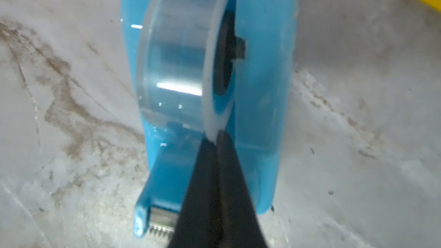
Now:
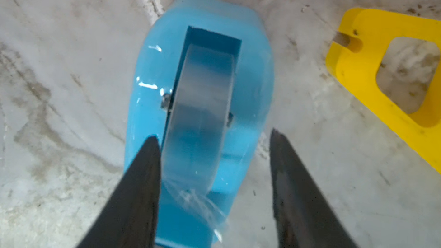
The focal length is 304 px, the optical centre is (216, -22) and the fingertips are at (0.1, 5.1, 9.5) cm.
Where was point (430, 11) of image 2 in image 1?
out of view
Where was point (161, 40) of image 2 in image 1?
out of view
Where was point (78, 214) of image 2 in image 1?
[118, 191]
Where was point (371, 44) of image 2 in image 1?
out of view
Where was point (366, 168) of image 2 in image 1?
out of view
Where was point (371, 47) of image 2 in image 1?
out of view
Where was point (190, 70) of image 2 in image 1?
out of view
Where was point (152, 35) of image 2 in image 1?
out of view
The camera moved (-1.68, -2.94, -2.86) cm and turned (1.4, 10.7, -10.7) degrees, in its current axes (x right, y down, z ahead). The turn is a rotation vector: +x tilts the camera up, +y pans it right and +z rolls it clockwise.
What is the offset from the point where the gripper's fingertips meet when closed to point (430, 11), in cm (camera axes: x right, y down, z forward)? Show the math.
In image 1: out of view, so can't triangulate
Depth by eye ~ 15.4 cm
Right of the camera = (x - centre x) * depth / focal length = (430 - 216) * 15.4 / 304 = 10.8 cm
Down from the camera = (y - centre y) * depth / focal length = (11 - (-22)) * 15.4 / 304 = 1.7 cm
From the fingertips = (right, down, depth) - fingertips = (10.8, 1.7, 15.4) - (0.1, 5.1, 9.5) = (10.7, -3.4, 5.9) cm
Between the fingers? no
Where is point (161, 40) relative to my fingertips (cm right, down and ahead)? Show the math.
In image 1: out of view, so can't triangulate
Depth by eye ~ 11.5 cm
Right of the camera = (x - centre x) * depth / focal length = (161 - 216) * 11.5 / 304 = -2.1 cm
Down from the camera = (y - centre y) * depth / focal length = (40 - (-22)) * 11.5 / 304 = 2.3 cm
From the fingertips = (right, down, depth) - fingertips = (-2.1, 2.3, 11.5) - (0.1, 5.1, 9.5) = (-2.2, -2.8, 2.0) cm
Between the fingers? no
